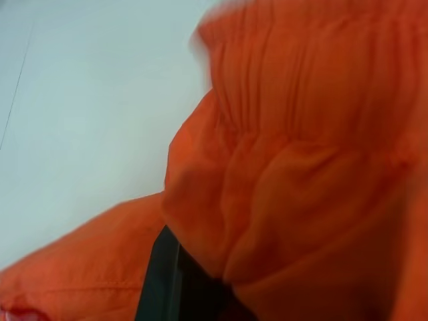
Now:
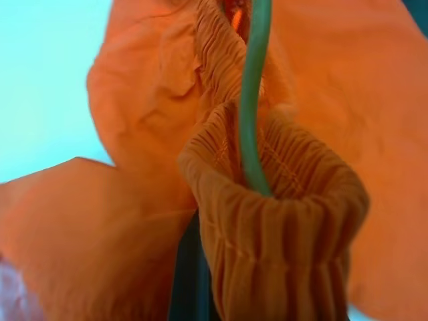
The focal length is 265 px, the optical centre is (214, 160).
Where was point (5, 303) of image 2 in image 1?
out of view
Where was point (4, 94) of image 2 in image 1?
[45, 233]
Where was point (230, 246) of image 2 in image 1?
moved
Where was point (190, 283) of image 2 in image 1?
on the gripper
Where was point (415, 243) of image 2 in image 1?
out of view
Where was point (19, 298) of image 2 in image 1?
out of view
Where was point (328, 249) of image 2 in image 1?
on the gripper
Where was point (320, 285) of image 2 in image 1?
on the gripper
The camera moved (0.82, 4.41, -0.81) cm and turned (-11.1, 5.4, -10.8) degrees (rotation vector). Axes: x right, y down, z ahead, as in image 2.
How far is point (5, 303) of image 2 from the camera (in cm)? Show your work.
Same point in image 1: out of view, so can't triangulate
Depth by eye ≈ 11.8 cm
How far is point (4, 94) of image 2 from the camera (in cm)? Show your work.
Same point in image 1: (45, 233)
Lens distortion: too large to triangulate
Depth by eye ≈ 21.2 cm
